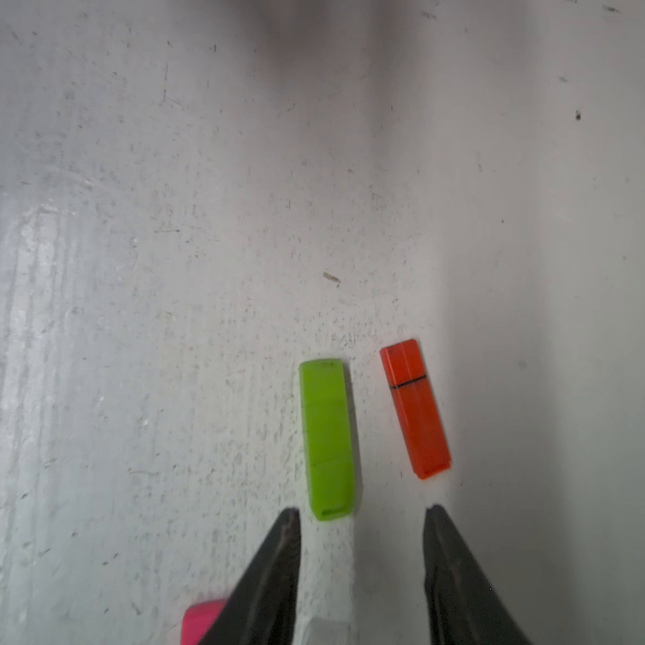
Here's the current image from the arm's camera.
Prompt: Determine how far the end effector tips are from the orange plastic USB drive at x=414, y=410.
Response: about 6.8cm

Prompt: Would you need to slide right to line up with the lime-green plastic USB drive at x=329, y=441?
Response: nope

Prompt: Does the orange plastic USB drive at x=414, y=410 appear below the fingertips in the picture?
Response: nope

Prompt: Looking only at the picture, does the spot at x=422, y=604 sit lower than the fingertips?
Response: yep

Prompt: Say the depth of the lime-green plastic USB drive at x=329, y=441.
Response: about 14.4cm

